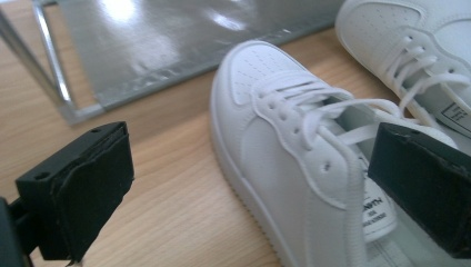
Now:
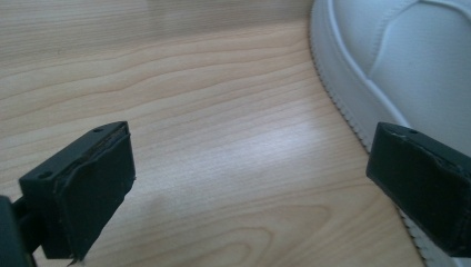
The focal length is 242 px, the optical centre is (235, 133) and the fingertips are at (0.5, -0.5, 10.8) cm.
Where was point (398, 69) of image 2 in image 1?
[255, 171]
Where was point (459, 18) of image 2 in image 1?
[275, 133]
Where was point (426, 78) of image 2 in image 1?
[271, 180]
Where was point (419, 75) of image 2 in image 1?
[267, 177]
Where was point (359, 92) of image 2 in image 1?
[242, 186]
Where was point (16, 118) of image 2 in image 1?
out of view
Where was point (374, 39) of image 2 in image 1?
[237, 146]
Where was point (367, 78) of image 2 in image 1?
[242, 176]
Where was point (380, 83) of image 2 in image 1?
[250, 181]
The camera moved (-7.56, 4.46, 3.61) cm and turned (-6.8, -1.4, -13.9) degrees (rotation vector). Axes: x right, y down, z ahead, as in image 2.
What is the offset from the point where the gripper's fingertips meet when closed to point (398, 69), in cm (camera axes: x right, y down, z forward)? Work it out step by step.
Same point in image 1: (255, 171)
Lens distortion: small
Corrected for the turn = (255, 171) rotated by (6.8, 1.4, 13.9) degrees = (254, 147)
Disparity in x = 254 - 398 = -144 px
Pixels from centre = 254 - 235 = 19 px
Depth = (focal length × move right - pixels from centre × move ahead) / disparity = (242 × (-7.56) - 19 × 3.61) / (-144) = (-1829.52 - 68.59) / (-144) = -1898.11 / (-144) = 13.2 cm
Right of the camera = (x - centre x) × depth / focal length = (398 - 235) × 13.2 / 242 = 8.9 cm
Down from the camera = (y - centre y) × depth / focal length = (69 - 133) × 13.2 / 242 = -3.5 cm
Offset = (right, down, depth) - fingertips = (8.9, -3.5, 13.2) - (0.5, -0.5, 10.8) = (8.4, -3.0, 2.4) cm
If I closed now, would that point be between the fingertips? no
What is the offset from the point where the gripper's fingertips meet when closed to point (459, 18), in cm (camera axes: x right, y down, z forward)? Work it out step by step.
Same point in image 1: (275, 133)
Lens distortion: small
Corrected for the turn = (275, 133) rotated by (6.8, 1.4, 13.9) degrees = (284, 115)
Disparity in x = 284 - 459 = -175 px
Pixels from centre = 284 - 235 = 49 px
Depth = (focal length × move right - pixels from centre × move ahead) / disparity = (242 × (-7.56) - 49 × 3.61) / (-175) = (-1829.52 - 176.89) / (-175) = -2006.41 / (-175) = 11.5 cm
Right of the camera = (x - centre x) × depth / focal length = (459 - 235) × 11.5 / 242 = 10.6 cm
Down from the camera = (y - centre y) × depth / focal length = (18 - 133) × 11.5 / 242 = -5.5 cm
Offset = (right, down, depth) - fingertips = (10.6, -5.5, 11.5) - (0.5, -0.5, 10.8) = (10.1, -5.0, 0.7) cm
If I closed now, would that point be between the fingertips? no
